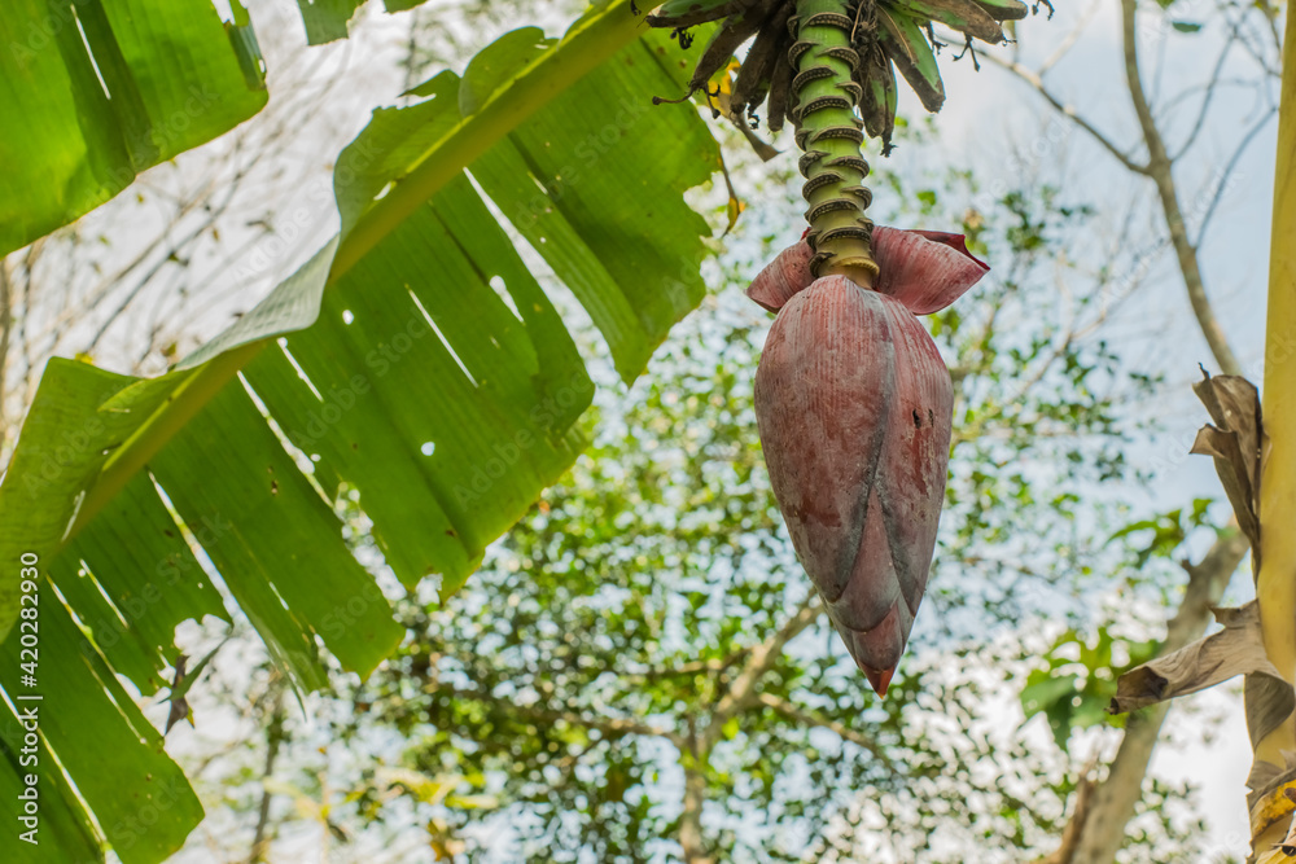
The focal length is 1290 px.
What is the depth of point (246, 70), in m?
0.97
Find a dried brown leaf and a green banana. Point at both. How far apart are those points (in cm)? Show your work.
Dried brown leaf: at (1235, 447), depth ~ 79.0 cm
Green banana: at (878, 96), depth ~ 65.0 cm
Difference across the image ~ 30.4 cm
Depth difference = 79.0 - 65.0 = 14.0 cm
Straight-line distance = sqrt(difference across the image**2 + depth difference**2) = sqrt(30.4**2 + 14.0**2) = 33.5 cm
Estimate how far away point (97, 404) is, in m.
0.83
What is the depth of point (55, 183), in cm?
92.2
